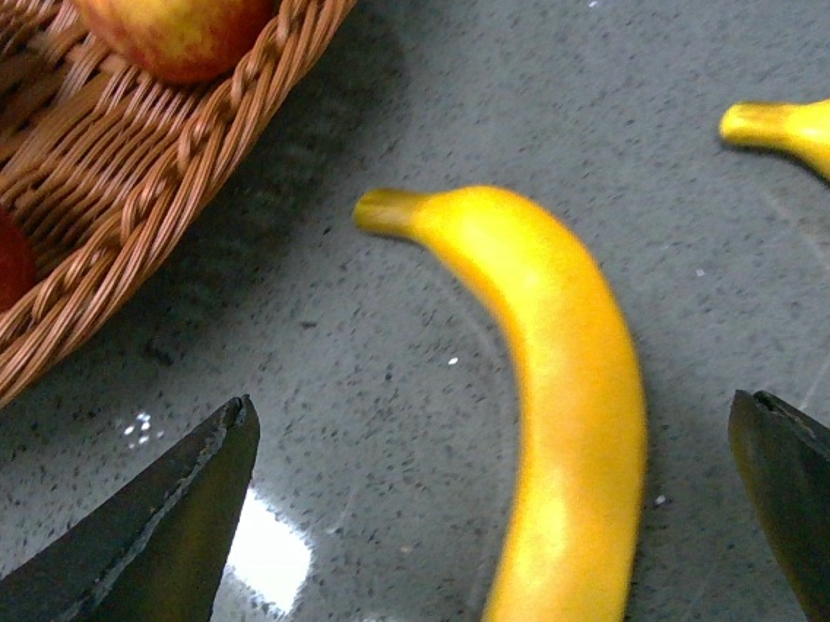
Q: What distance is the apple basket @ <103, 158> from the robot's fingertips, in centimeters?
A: 17.6 centimeters away.
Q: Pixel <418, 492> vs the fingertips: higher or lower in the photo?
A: Pixel <418, 492> is lower in the photo.
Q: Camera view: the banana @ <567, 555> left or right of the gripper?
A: Right, judging by the image.
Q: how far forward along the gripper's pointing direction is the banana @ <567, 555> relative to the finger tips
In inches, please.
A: It's 0.7 inches.
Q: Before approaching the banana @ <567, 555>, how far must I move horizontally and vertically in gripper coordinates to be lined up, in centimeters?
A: You'd move 2.8 centimeters right and 6.6 centimeters down.
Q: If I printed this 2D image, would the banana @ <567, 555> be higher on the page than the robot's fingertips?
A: No.
